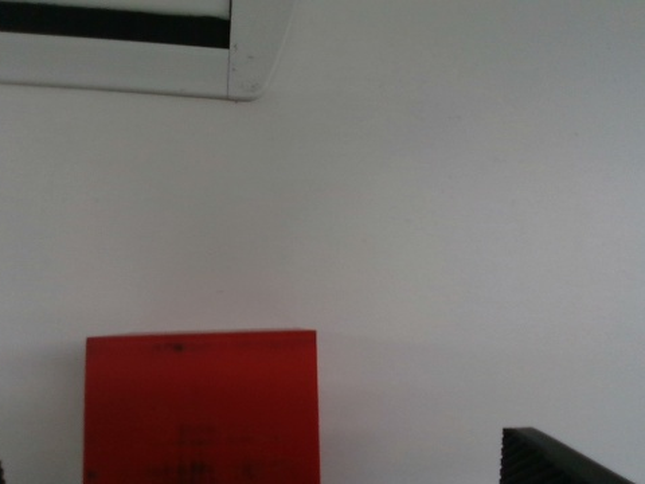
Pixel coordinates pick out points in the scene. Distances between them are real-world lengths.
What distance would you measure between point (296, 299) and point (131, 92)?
0.254 ft

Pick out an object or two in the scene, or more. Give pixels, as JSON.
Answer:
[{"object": "dark band", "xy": [63, 22]}]

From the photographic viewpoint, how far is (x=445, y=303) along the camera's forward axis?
0.179m

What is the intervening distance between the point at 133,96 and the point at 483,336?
124mm

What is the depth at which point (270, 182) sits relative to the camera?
0.585 ft

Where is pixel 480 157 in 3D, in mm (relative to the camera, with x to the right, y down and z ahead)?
(47, -25, 181)

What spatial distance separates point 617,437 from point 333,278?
0.094 m

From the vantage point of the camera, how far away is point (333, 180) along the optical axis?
179 mm

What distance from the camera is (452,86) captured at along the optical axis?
0.598 feet

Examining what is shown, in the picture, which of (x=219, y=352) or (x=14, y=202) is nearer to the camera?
(x=219, y=352)

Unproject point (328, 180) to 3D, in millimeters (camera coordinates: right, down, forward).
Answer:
(2, -18, 179)

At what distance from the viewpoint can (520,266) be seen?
0.591ft

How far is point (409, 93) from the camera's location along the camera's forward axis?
18.2 cm

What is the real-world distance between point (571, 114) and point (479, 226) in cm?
4.3

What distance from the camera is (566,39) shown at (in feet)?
0.601

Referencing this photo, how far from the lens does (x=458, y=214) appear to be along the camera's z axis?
0.181 metres

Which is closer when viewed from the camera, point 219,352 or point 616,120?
point 219,352
